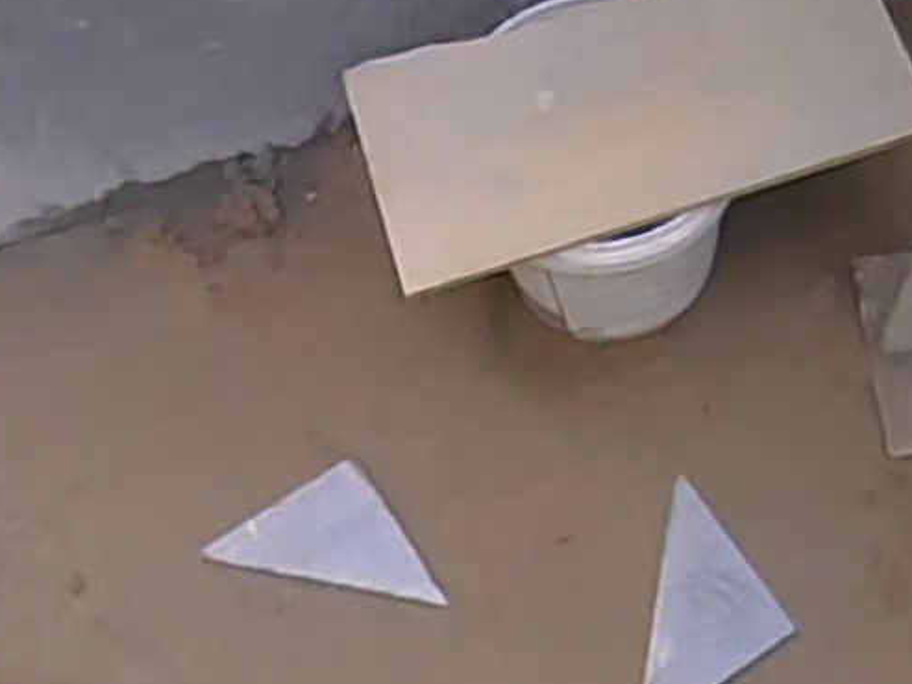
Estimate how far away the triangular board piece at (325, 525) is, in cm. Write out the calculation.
Edges: (203, 552), (446, 599)
Actual size ≈ 27.7 cm
Apparent size = √((446 - 203)² + (599 - 552)²) = 248 px
Focal length ≈ 1330 px
Depth = focal length × actual size / apparent size = 1330 × 27.7 / 248 = 148.6 cm
